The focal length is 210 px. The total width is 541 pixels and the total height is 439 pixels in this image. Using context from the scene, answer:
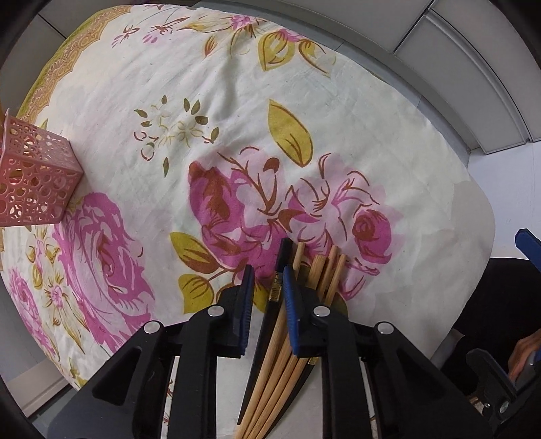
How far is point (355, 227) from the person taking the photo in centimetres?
13.1

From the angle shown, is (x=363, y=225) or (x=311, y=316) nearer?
(x=311, y=316)

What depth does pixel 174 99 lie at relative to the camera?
131 mm

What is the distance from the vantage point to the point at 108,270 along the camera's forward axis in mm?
133

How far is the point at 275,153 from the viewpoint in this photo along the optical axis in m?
0.130

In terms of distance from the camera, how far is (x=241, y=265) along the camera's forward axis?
0.132 metres

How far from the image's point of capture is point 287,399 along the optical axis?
12.7cm

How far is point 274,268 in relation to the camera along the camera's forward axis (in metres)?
0.132

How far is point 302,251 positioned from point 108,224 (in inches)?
6.04

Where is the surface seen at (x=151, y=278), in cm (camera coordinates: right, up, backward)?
(-8.8, -4.2, -13.3)

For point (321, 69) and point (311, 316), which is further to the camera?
point (321, 69)

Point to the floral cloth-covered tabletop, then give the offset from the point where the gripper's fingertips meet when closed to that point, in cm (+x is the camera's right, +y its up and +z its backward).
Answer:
[237, 101], offset (-2.3, 11.9, 0.1)

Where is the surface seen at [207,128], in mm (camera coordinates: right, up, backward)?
(-44, 64, -130)

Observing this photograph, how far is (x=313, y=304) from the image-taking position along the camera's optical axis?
0.281 feet

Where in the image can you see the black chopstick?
[279, 270]

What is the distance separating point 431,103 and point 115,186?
2.550 feet

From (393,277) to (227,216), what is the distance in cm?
12.6

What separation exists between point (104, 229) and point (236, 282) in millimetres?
120
